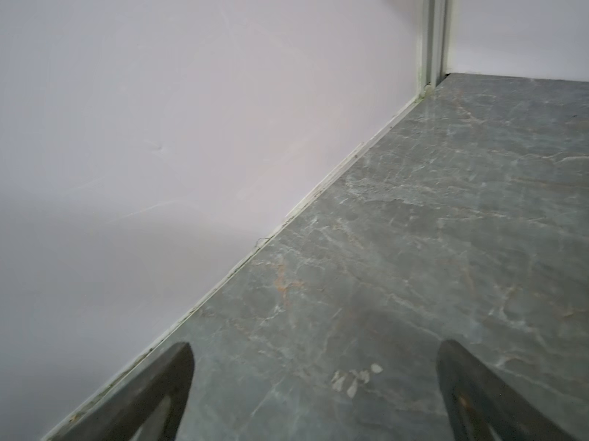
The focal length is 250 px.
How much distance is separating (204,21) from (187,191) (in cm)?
13.8

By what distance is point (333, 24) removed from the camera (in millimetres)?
285

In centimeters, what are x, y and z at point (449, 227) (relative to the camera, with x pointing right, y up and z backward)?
(14.7, -0.6, -22.5)

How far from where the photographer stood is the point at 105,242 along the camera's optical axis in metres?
0.22

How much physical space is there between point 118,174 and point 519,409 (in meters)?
0.26

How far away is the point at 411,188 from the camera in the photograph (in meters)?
0.27

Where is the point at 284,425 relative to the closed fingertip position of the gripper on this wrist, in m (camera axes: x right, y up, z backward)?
(-0.012, -0.086, -0.083)

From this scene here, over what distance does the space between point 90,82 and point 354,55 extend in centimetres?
28.3

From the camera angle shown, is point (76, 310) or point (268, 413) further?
point (76, 310)

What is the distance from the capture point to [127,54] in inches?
7.44

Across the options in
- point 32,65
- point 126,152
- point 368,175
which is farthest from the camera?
point 368,175

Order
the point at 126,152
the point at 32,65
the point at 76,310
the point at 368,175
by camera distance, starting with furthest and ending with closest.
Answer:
1. the point at 368,175
2. the point at 76,310
3. the point at 126,152
4. the point at 32,65

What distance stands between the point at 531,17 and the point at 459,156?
212 millimetres

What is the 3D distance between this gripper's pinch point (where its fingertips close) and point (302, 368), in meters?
0.12

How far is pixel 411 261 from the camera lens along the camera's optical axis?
0.22 meters

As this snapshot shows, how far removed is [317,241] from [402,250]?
0.09m

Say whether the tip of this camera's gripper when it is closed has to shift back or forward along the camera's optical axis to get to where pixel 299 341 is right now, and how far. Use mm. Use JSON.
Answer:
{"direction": "forward", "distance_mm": 116}

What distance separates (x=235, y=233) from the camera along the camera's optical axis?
28.9 cm

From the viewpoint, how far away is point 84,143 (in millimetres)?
192

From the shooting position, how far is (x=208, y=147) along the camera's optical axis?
247mm

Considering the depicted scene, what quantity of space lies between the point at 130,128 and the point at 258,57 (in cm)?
13.4

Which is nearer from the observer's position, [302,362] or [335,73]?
[302,362]

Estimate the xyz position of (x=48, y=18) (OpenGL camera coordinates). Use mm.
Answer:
(-152, 117, -162)

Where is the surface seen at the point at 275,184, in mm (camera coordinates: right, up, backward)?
(-22, 42, -305)

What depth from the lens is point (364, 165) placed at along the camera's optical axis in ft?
1.06

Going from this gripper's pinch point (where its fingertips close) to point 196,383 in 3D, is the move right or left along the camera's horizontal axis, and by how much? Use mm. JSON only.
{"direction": "left", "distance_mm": 89}

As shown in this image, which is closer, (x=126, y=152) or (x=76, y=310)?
(x=126, y=152)
